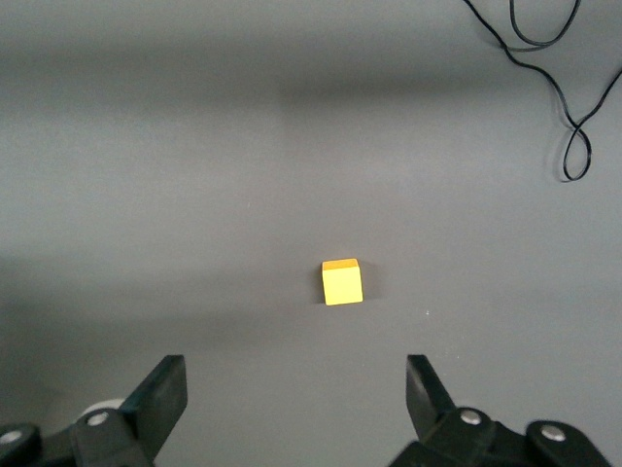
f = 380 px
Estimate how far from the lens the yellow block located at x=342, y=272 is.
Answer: The camera is 50.2 centimetres from the yellow block located at x=342, y=272.
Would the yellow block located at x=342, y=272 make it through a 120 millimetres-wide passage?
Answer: Yes
